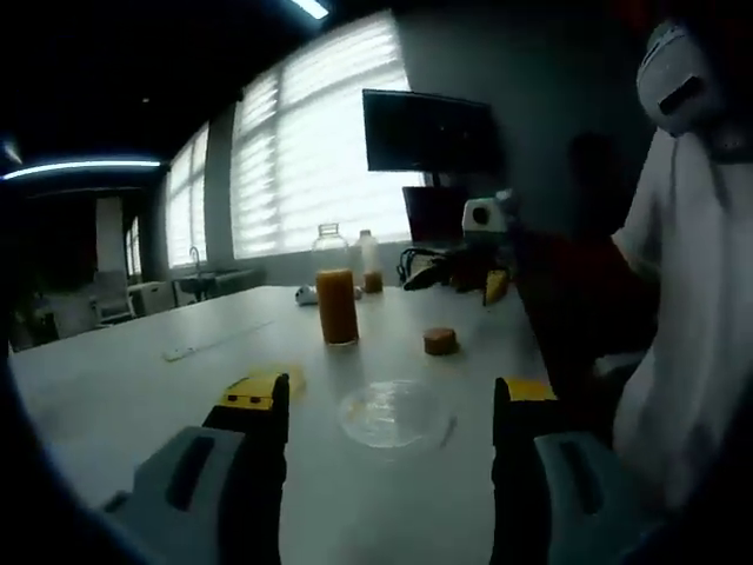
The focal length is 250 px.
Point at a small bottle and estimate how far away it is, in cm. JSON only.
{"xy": [331, 253], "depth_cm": 40.7}
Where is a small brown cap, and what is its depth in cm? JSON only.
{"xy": [440, 340], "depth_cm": 33.8}
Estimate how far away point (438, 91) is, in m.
1.07
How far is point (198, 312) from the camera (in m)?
0.69
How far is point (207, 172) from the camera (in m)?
2.06
